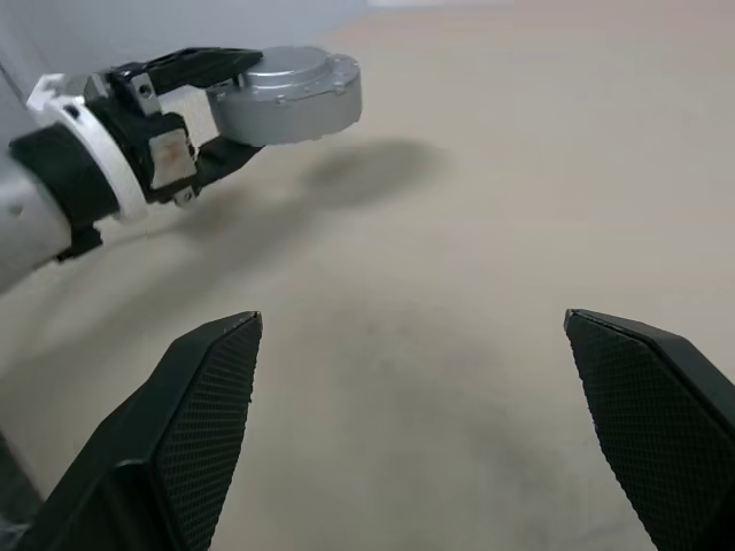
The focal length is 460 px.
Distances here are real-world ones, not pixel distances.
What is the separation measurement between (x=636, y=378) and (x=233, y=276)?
0.784ft

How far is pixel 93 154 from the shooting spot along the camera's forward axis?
0.683 feet

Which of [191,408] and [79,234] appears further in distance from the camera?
[79,234]

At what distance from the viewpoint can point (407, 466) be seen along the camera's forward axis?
170 mm

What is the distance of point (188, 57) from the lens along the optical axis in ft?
0.745

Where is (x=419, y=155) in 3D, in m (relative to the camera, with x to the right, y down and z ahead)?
(0.044, -0.095, 0.347)

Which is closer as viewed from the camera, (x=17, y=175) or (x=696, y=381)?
(x=696, y=381)

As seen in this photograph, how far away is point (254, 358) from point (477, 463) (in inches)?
4.13

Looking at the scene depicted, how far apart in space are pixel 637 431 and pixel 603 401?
0.011 meters

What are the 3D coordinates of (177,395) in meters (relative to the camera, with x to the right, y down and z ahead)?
(-0.027, 0.016, 0.065)

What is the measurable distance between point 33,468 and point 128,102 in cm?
18.0

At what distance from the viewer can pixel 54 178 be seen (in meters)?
0.204

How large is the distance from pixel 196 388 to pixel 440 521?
0.390ft

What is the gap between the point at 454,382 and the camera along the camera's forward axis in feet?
0.632

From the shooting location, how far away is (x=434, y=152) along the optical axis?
346 mm

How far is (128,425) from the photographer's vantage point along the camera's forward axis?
2.40 inches

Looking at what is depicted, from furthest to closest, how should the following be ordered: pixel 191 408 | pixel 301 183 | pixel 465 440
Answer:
1. pixel 301 183
2. pixel 465 440
3. pixel 191 408

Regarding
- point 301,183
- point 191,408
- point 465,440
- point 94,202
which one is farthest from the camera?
point 301,183

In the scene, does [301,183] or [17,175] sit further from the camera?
[301,183]

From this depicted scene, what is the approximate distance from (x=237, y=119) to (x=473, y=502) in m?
0.217

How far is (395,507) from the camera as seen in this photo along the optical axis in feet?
0.523

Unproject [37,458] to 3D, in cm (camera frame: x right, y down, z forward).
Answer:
(-15.4, 8.4, 21.5)

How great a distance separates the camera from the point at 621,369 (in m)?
0.081
